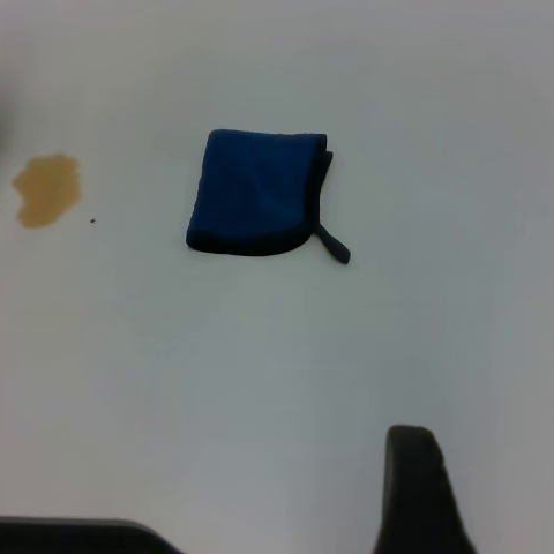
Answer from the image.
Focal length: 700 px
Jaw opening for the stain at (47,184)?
48mm.

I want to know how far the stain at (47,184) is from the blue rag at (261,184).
187mm.

